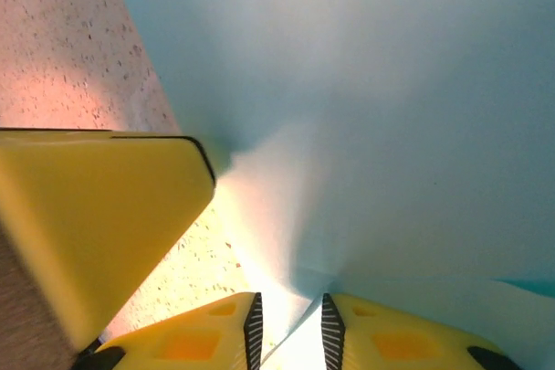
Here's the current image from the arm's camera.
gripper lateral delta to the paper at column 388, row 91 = 1.7 centimetres to the right
